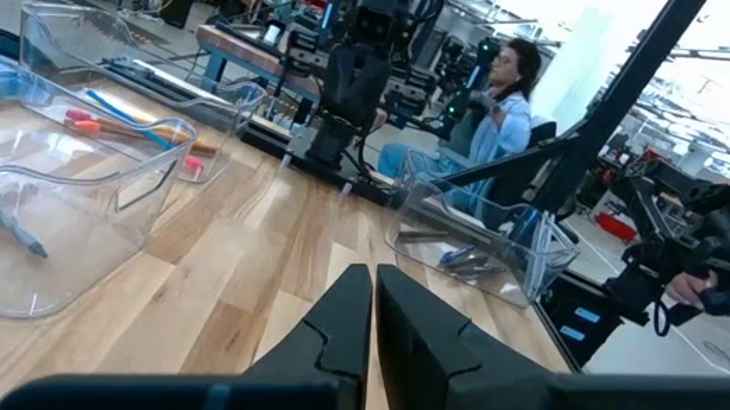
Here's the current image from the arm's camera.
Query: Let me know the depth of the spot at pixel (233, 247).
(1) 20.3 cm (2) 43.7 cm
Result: 2
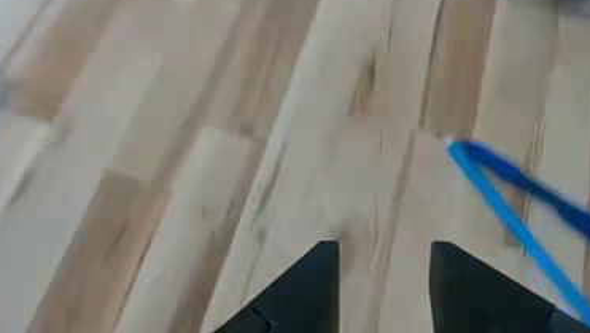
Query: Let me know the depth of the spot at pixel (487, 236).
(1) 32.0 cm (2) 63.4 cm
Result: 1
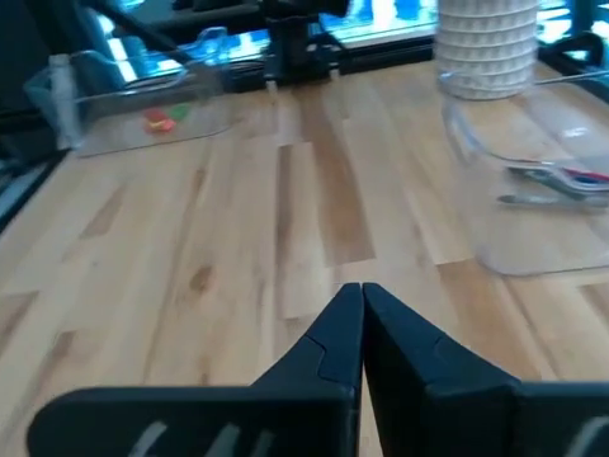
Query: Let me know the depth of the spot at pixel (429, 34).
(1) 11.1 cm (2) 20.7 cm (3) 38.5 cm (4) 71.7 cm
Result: 4
